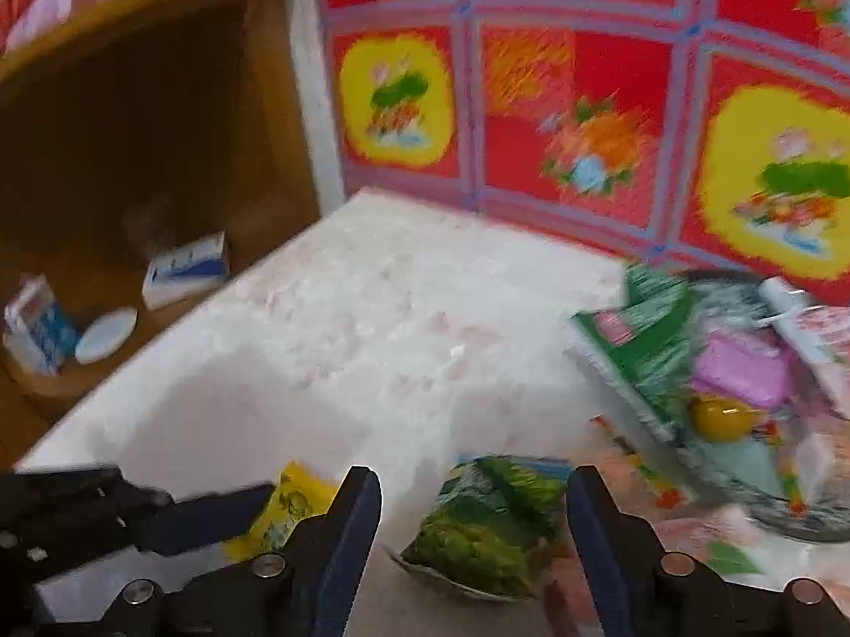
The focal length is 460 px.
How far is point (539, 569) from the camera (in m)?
0.12
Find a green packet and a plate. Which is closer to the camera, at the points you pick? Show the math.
Green packet: at (488, 535), depth ≈ 11.9 cm
Plate: at (741, 468), depth ≈ 16.4 cm
Compare the depths: 11.9 < 16.4
Answer: green packet
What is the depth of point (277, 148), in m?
0.37
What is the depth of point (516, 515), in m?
0.13
